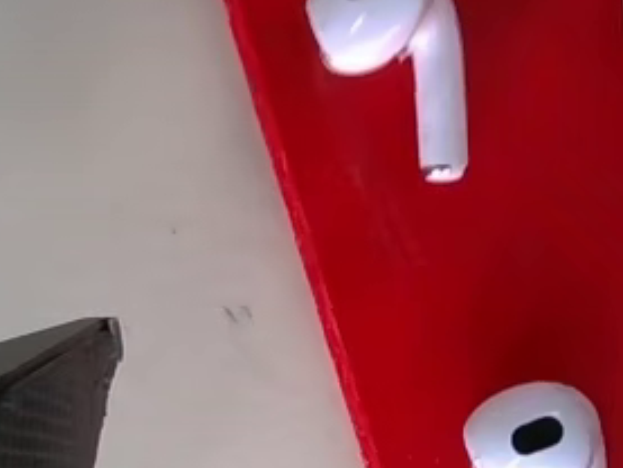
real distance the spot at (331, 136) to the earbuds at (540, 453) - 5.5 centimetres
real distance the spot at (187, 120) to the spot at (583, 448) - 7.5 centimetres
real distance the spot at (567, 106) to the spot at (257, 203) - 5.0 centimetres
real distance the spot at (190, 142) to the spot at (95, 340) - 4.7 centimetres
estimated depth of the earbuds at (540, 453) - 11.6 centimetres
camera range to the spot at (257, 203) - 13.7 centimetres
